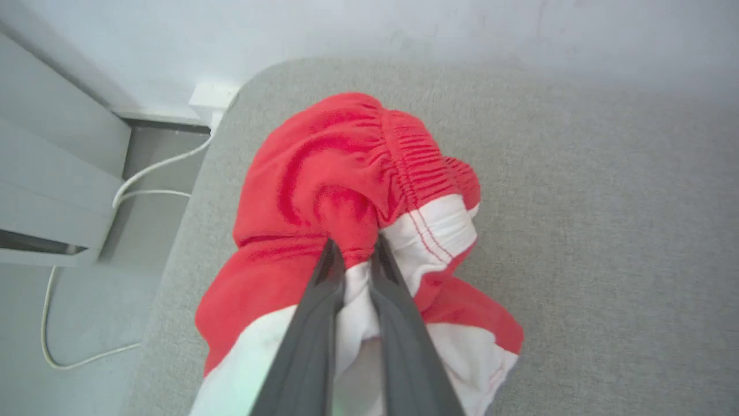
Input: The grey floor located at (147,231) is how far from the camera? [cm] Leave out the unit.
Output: 64.1
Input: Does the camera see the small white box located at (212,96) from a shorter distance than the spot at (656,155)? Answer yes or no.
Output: no
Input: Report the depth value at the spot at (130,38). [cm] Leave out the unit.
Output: 44.4
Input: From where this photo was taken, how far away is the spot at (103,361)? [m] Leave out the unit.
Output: 0.553
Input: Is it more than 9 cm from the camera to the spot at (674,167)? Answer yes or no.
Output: yes
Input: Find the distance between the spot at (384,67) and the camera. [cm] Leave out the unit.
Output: 26.5
